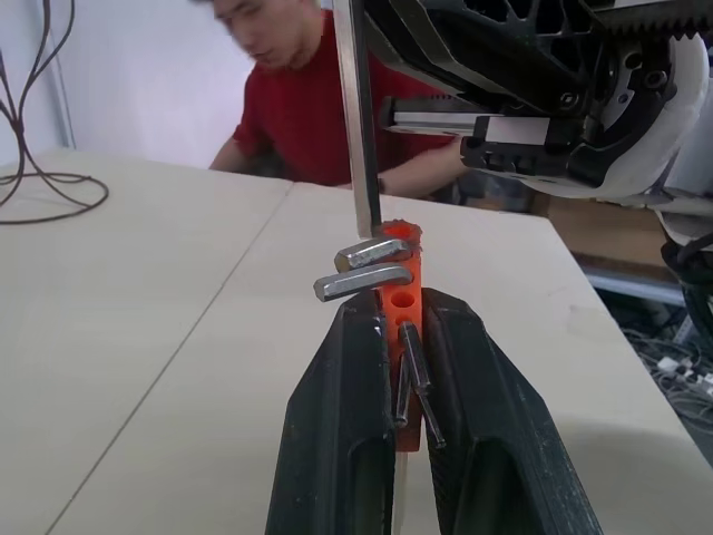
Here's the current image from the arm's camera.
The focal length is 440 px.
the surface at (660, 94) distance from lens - 0.113 m
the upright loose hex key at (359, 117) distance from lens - 0.088 m
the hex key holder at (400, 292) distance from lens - 0.088 m
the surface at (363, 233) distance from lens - 0.102 m
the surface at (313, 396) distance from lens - 0.066 m
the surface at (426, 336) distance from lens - 0.083 m
